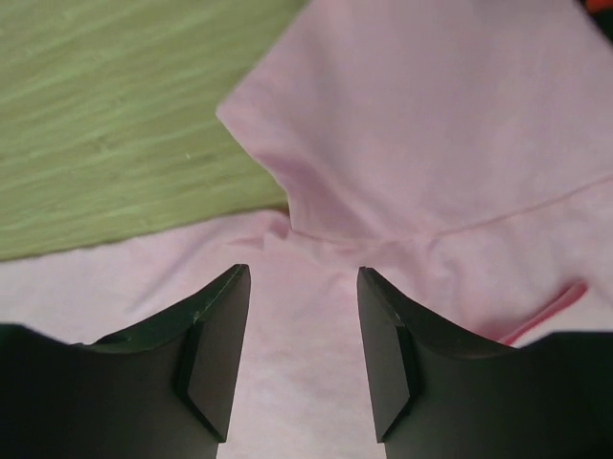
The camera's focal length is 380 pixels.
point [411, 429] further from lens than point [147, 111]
no

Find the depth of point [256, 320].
roughly 0.28 m

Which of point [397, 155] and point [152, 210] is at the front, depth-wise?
point [397, 155]

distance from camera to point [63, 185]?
roughly 0.30 m

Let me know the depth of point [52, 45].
roughly 0.27 m

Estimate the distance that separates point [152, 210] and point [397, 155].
roughly 0.18 m

